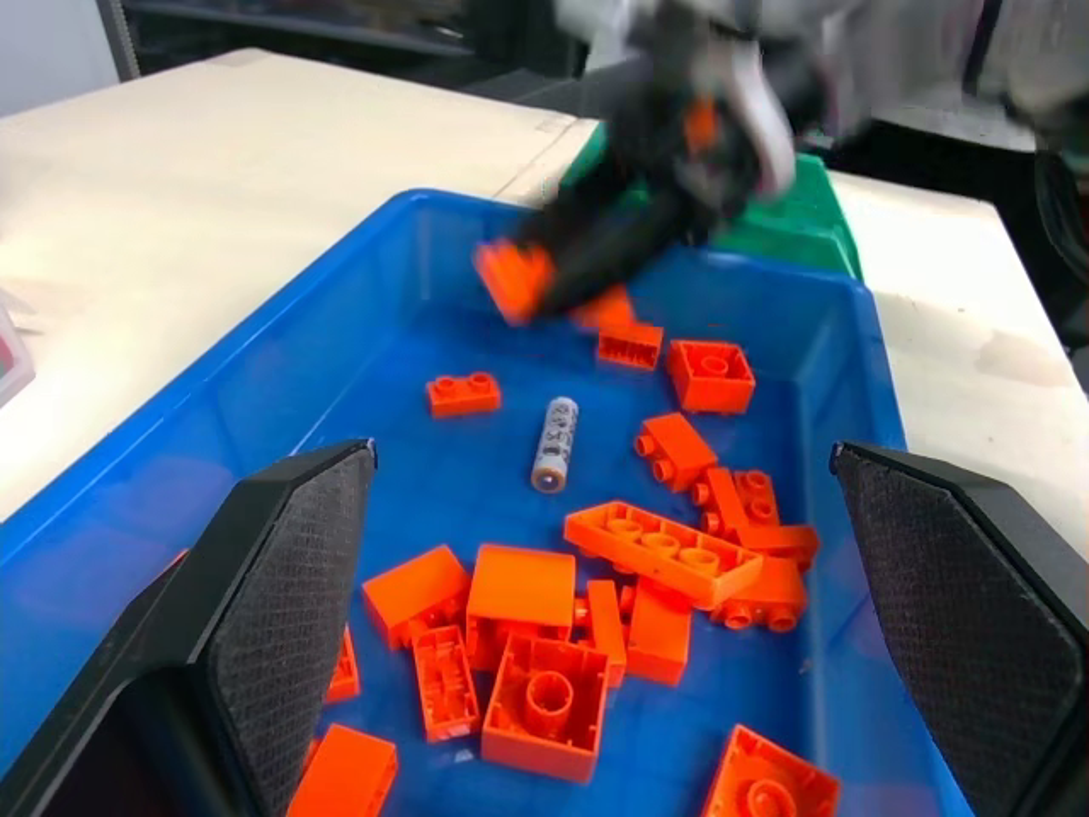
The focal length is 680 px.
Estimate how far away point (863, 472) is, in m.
0.093
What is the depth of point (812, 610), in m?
0.222
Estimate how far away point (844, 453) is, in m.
0.099
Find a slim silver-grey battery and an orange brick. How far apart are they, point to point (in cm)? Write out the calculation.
Slim silver-grey battery: pixel (562, 416), depth ≈ 28.3 cm
Orange brick: pixel (421, 594), depth ≈ 20.7 cm
Gap across the image ≈ 7.1 cm
Depth gap = 28.3 − 20.7 = 7.6 cm
Total distance = √(gap across the image² + depth gap²) = √(7.1² + 7.6²) = 10.4 cm
